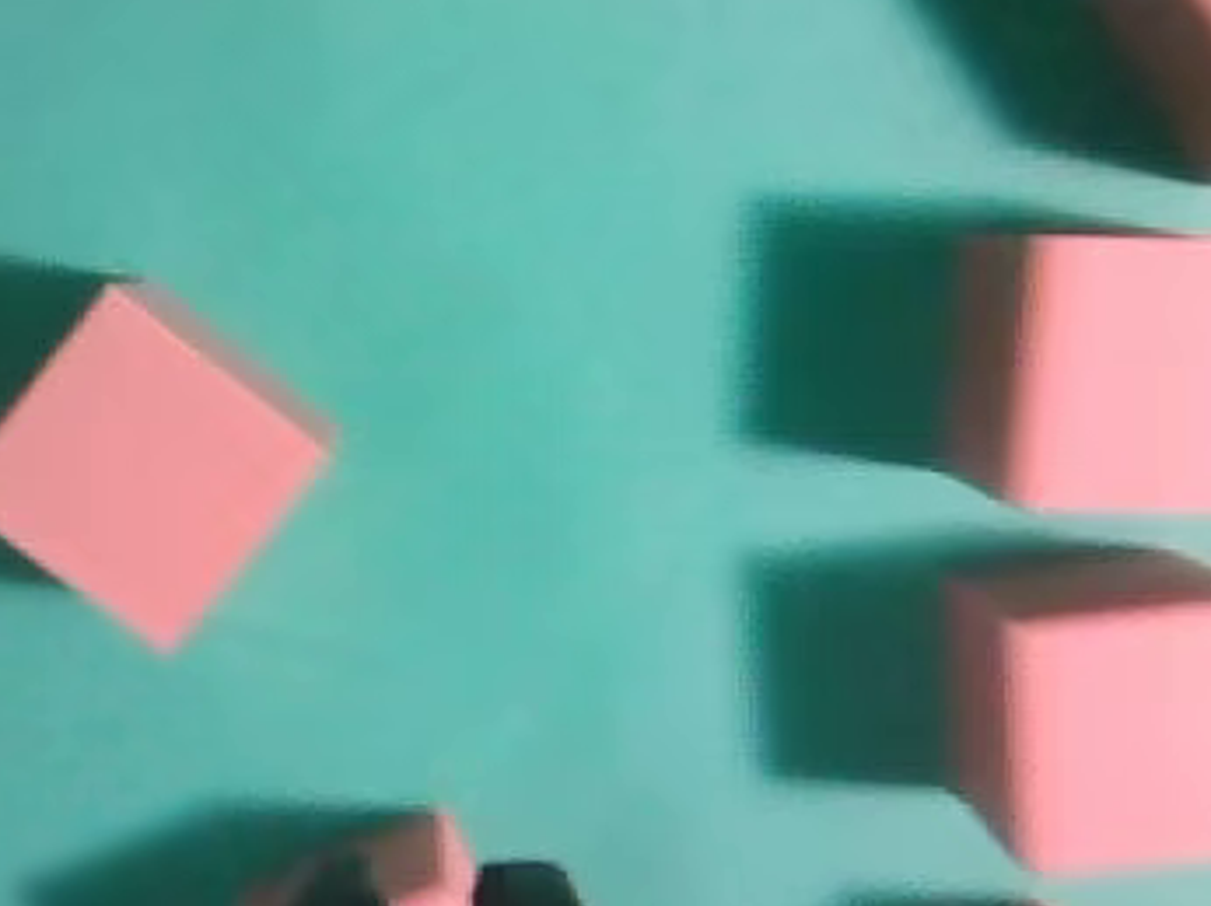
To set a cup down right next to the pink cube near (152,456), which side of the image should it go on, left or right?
Left
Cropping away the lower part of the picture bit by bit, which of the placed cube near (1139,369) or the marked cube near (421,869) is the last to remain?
The placed cube
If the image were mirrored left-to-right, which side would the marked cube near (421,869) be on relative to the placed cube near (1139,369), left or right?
Right
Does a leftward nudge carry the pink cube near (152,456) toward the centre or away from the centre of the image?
Away from the centre
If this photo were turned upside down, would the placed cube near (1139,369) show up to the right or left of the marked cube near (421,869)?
Left
